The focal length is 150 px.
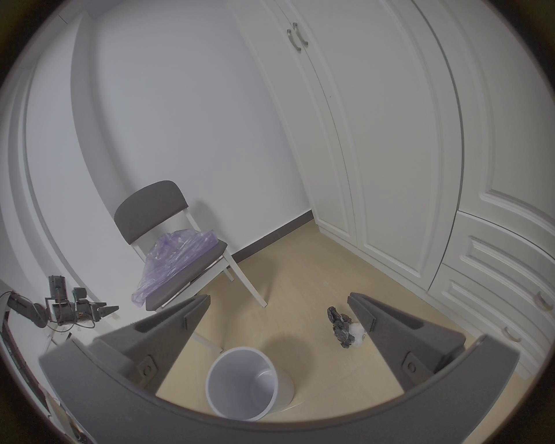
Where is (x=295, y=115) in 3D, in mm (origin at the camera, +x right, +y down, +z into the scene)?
(87, -511, 618)

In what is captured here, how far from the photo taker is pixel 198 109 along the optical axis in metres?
0.735

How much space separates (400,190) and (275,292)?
29.85 inches

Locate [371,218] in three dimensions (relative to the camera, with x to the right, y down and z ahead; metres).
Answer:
(0.381, -0.015, 0.547)

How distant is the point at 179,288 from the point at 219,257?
0.184 meters

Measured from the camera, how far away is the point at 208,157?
864mm

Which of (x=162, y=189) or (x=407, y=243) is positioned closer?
(x=407, y=243)

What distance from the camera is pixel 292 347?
50.8cm

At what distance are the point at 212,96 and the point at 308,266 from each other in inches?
48.77

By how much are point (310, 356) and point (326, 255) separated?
57.0 cm

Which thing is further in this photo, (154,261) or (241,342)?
(241,342)

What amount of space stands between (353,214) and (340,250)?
324mm

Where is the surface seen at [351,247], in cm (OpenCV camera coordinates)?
(42.8, 14.6, 79.7)

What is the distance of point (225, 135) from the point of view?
0.858m

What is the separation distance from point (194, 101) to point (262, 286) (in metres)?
1.246

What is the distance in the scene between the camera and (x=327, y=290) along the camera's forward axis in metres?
0.688

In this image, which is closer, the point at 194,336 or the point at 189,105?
the point at 194,336

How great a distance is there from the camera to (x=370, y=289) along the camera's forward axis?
591mm

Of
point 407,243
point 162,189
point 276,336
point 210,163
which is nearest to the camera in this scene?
point 407,243

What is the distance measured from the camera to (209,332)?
0.678 meters

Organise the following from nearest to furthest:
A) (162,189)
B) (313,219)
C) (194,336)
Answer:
(194,336) < (162,189) < (313,219)

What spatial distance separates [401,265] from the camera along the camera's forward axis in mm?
478

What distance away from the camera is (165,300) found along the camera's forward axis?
393 millimetres
